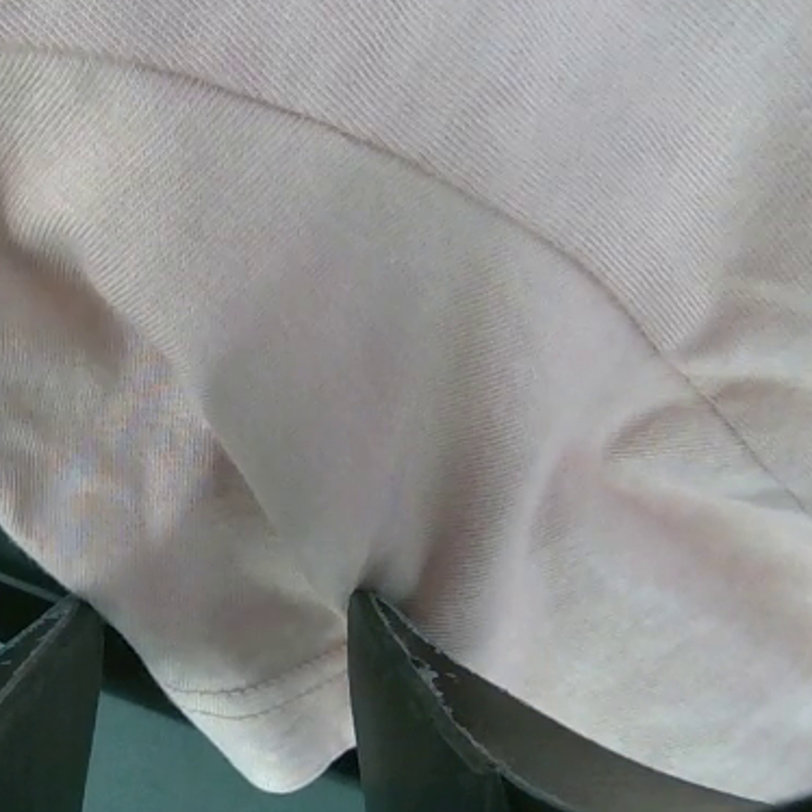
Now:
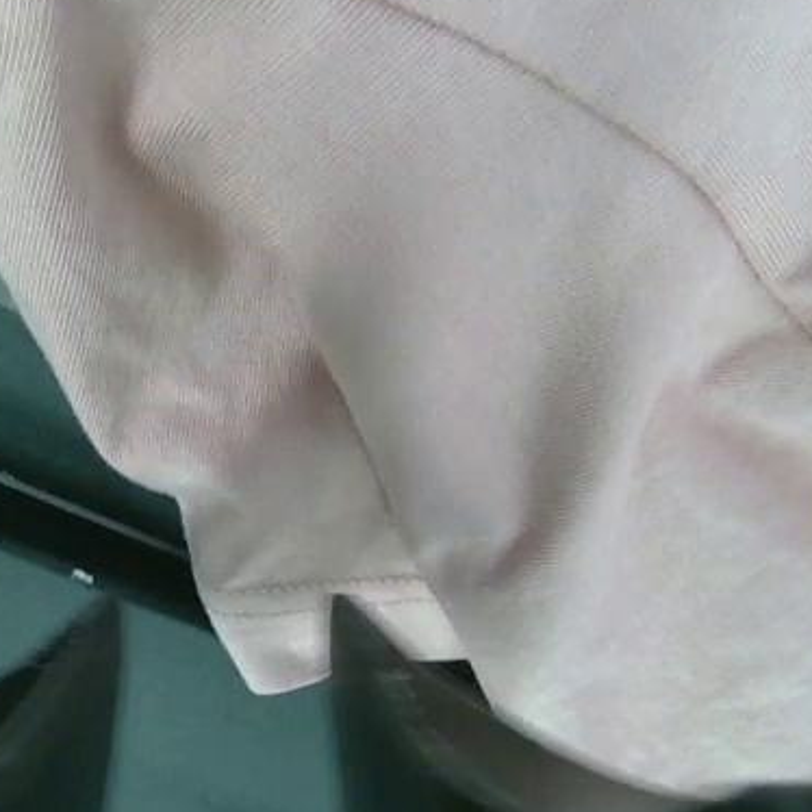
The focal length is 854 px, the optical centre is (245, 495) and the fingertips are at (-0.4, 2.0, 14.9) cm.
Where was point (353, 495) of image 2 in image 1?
[263, 572]
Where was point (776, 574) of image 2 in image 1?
[700, 643]
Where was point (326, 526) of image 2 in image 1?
[240, 606]
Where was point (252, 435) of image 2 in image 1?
[162, 516]
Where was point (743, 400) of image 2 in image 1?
[651, 470]
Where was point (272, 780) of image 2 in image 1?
out of view
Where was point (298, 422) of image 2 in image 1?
[205, 503]
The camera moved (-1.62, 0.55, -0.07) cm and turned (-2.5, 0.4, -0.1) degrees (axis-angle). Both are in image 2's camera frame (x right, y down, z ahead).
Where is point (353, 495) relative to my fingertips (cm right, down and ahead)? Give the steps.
Same point in image 1: (263, 572)
Lens distortion: small
Corrected for the turn = (263, 572) rotated by (2.5, -0.4, 0.1) degrees = (257, 535)
Parallax in x = 257 - 353 = -96 px
Pixels from centre = 257 - 245 = 12 px
Depth = (focal length * move right - pixels from centre * move ahead) / parallax = (854 * (-1.62) - 12 * (-0.07)) / (-96) = (-1383.48 - (-0.84)) / (-96) = -1382.64 / (-96) = 14.4 cm
Right of the camera = (x - centre x) * depth / focal length = (353 - 245) * 14.4 / 854 = 1.8 cm
Down from the camera = (y - centre y) * depth / focal length = (495 - 495) * 14.4 / 854 = 0.0 cm
From the fingertips = (right, down, depth) - fingertips = (1.8, 0.0, 14.4) - (-0.4, 2.0, 14.9) = (2.2, -2.0, -0.5) cm
Would closing now pinch that exact spot? maybe
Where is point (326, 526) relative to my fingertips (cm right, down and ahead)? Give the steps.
Same point in image 1: (240, 606)
Lens distortion: small
Corrected for the turn = (240, 606) rotated by (2.5, -0.4, 0.1) degrees = (234, 568)
Parallax in x = 234 - 326 = -92 px
Pixels from centre = 234 - 245 = -11 px
Depth = (focal length * move right - pixels from centre * move ahead) / parallax = (854 * (-1.62) - (-11) * (-0.07)) / (-92) = (-1383.48 - 0.77) / (-92) = -1384.25 / (-92) = 15.0 cm
Right of the camera = (x - centre x) * depth / focal length = (326 - 245) * 15.0 / 854 = 1.4 cm
Down from the camera = (y - centre y) * depth / focal length = (526 - 495) * 15.0 / 854 = 0.5 cm
From the fingertips = (right, down, depth) - fingertips = (1.4, 0.5, 15.0) - (-0.4, 2.0, 14.9) = (1.8, -1.5, 0.1) cm
Would closing now pinch that exact spot? maybe
